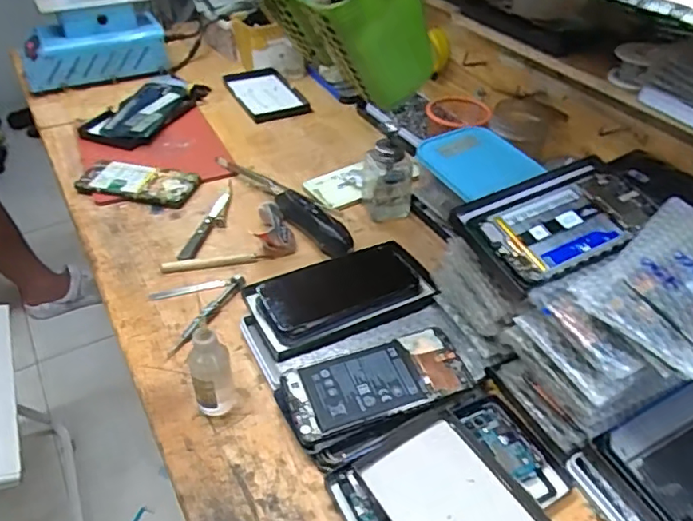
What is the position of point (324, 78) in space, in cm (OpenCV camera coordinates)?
(-3.9, -32.4, 102.7)

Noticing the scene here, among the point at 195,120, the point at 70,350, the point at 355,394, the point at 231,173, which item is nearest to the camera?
the point at 355,394

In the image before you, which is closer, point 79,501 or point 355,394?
point 355,394

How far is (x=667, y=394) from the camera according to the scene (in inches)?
19.12

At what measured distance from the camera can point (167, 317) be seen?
0.602 m

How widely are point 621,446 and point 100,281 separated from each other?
53.9cm

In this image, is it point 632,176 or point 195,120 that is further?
point 195,120

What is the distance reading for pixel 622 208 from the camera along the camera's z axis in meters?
0.505

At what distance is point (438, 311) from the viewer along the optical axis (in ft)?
1.920

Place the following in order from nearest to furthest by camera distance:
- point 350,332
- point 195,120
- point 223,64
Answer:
point 350,332 < point 195,120 < point 223,64

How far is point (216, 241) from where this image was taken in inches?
27.56

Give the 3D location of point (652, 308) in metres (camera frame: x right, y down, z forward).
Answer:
(0.212, 0.033, 0.399)

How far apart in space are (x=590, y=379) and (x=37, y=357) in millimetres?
1338

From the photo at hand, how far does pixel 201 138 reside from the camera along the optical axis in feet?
2.845

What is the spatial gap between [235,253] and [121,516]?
2.390 ft

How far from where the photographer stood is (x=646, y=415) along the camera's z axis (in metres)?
0.472

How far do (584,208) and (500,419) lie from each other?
199 millimetres

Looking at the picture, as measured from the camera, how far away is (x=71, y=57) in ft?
2.948

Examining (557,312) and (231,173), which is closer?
(557,312)

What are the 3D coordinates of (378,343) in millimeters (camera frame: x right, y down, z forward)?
(30, 80, 556)

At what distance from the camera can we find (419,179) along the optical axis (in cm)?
79.9

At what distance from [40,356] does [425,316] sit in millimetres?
1169
